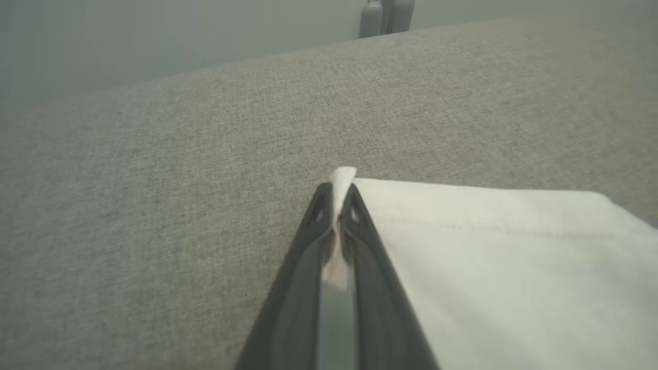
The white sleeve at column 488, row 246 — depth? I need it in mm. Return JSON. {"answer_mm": 93}
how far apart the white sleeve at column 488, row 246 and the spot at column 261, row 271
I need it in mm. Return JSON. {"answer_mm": 84}
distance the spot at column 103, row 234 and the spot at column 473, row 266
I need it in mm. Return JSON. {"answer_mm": 142}
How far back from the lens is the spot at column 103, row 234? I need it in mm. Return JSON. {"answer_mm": 96}
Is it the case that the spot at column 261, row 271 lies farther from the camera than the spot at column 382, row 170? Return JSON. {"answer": false}
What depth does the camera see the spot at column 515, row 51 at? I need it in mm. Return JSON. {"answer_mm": 165}
